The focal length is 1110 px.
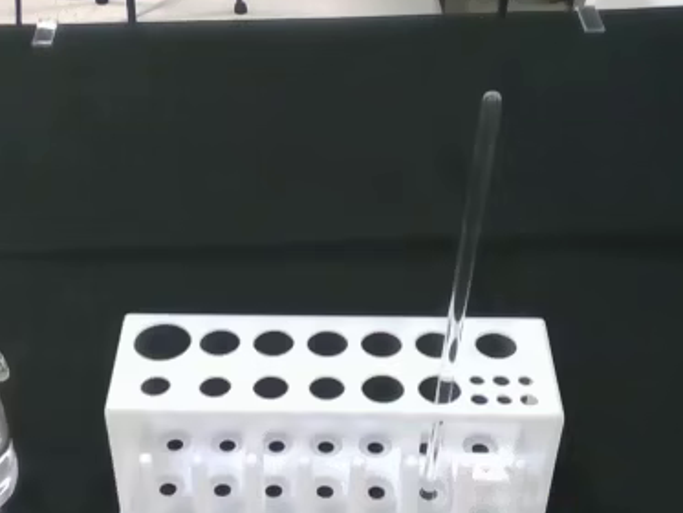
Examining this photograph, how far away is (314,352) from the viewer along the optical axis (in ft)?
2.01

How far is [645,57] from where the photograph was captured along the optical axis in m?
1.00

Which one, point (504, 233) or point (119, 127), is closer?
point (504, 233)

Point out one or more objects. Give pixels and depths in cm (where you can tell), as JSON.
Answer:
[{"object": "glass rod", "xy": [464, 273]}, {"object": "white test tube rack", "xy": [332, 438], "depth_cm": 56.0}]

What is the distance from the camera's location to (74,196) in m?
0.83

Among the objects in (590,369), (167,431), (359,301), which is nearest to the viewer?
(167,431)

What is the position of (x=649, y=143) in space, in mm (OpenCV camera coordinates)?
(240, -88, 895)

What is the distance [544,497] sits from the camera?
0.59 metres

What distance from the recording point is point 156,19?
8.601 ft

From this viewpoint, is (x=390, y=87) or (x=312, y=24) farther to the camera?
(x=312, y=24)

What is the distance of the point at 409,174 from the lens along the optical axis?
33.79 inches

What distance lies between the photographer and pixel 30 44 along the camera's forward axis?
100.6 centimetres

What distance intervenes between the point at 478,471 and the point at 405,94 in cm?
44.9

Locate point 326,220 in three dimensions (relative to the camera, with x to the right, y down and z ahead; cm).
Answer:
(-1.1, -2.6, 81.3)

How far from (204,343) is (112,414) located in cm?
6.7

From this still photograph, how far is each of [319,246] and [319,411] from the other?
0.832 ft

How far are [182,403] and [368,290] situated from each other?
230mm

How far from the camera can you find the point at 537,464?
57.4 centimetres
